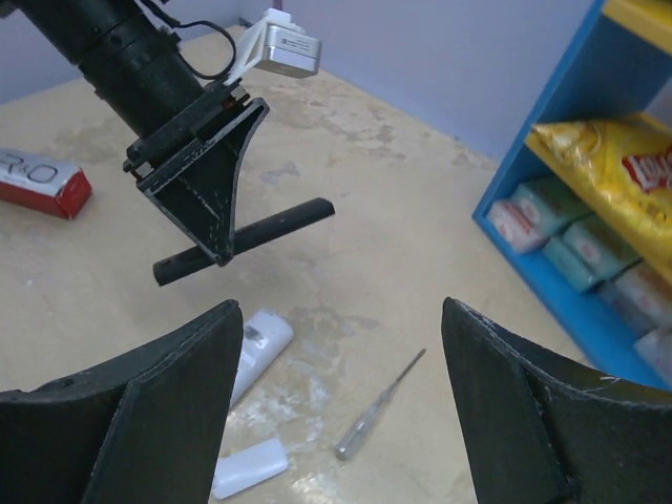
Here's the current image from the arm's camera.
The camera is separated from the spot at (312, 131) by 61.4 cm.
Measured point to point, the spot at (234, 459) and the spot at (494, 67) are 59.6 cm apart.
By my estimate, the spot at (234, 459) is 32.7 cm from the camera.
Measured point to point, the spot at (437, 194) and the spot at (160, 206) are 39.5 cm apart.
